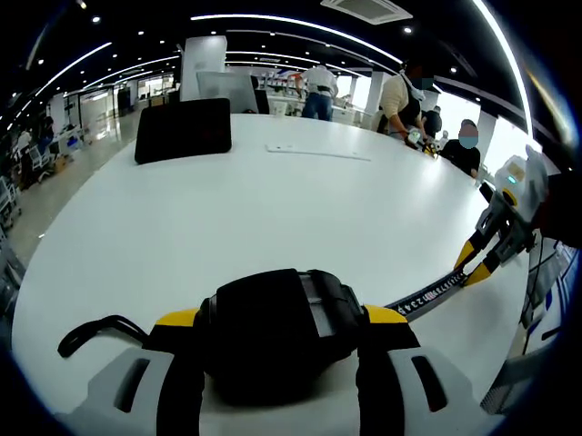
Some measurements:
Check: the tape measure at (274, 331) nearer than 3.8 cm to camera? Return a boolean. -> False
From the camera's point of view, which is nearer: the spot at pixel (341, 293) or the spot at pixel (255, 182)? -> The spot at pixel (341, 293)
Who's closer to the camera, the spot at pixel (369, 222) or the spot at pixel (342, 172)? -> The spot at pixel (369, 222)
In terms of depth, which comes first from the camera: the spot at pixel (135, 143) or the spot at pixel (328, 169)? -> The spot at pixel (328, 169)
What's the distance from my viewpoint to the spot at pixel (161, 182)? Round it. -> 27 cm
